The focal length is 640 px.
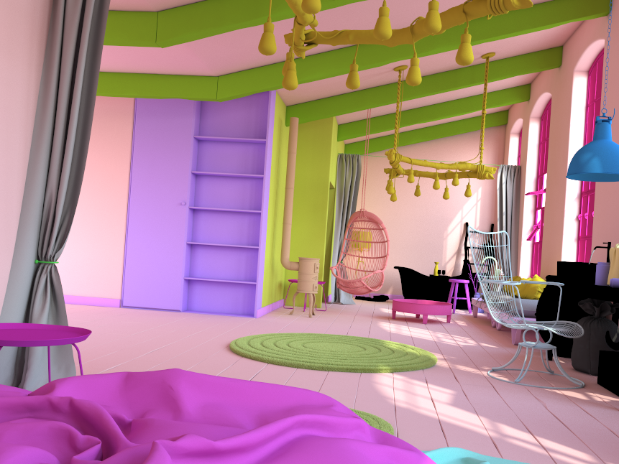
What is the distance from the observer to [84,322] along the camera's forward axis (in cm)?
688

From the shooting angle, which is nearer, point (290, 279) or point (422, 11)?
point (422, 11)

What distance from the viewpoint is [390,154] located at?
843 centimetres

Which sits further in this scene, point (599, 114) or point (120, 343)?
point (599, 114)

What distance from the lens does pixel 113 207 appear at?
8.60 meters

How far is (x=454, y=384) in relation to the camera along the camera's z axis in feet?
15.5

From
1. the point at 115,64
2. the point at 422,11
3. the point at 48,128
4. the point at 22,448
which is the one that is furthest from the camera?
the point at 115,64

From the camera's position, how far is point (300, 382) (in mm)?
4465

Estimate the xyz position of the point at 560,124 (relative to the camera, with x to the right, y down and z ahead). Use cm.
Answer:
(356, -152, 901)

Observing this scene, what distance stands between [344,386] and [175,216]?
4716 mm

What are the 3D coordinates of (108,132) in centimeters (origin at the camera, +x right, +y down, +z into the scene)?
(-269, -134, 865)

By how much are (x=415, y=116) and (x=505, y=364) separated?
6850mm

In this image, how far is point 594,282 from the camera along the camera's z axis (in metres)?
5.60

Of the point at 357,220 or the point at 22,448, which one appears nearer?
the point at 22,448

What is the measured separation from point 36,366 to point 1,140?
4.20 ft

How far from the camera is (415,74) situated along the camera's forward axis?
13.2 feet

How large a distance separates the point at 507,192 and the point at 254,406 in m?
10.1

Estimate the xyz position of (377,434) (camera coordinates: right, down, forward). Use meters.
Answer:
(0.24, 0.73, 2.27)

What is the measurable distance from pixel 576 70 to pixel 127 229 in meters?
6.39

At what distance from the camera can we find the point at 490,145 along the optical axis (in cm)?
1339

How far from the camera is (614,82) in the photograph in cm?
690

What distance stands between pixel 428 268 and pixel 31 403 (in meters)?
12.1

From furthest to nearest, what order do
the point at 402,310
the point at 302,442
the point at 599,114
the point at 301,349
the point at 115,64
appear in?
the point at 402,310
the point at 599,114
the point at 115,64
the point at 301,349
the point at 302,442
